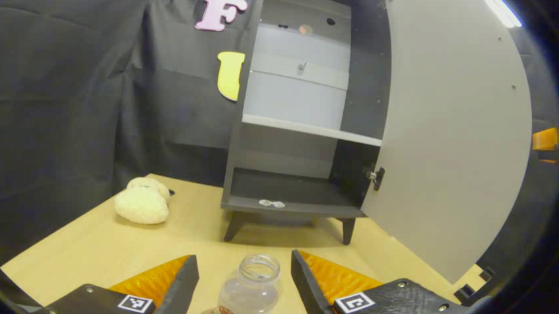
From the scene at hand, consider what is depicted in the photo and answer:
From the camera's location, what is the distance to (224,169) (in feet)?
3.14

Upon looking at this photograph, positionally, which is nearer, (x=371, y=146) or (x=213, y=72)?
(x=371, y=146)

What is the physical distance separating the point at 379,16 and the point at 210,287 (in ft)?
2.93

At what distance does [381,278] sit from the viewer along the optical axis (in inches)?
15.32

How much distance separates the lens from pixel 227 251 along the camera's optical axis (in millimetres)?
434

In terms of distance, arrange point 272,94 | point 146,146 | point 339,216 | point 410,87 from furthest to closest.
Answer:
point 146,146
point 272,94
point 339,216
point 410,87

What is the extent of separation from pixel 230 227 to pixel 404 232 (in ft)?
1.29

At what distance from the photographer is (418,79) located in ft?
1.15

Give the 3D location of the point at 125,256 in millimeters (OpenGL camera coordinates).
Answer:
(-301, -245, -301)

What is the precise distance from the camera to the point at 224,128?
926 millimetres

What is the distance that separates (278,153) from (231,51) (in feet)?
2.50

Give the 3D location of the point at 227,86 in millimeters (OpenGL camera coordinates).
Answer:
(-244, 387, -944)

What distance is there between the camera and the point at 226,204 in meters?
0.41

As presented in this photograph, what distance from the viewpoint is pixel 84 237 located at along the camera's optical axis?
0.29m

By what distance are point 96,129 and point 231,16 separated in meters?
1.07

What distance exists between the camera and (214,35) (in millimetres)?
960

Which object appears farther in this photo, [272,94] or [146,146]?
[146,146]

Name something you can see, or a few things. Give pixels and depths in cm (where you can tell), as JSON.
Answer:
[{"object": "cabinet", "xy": [309, 97], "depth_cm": 68.5}, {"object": "uncapped clear bottle", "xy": [248, 297]}]
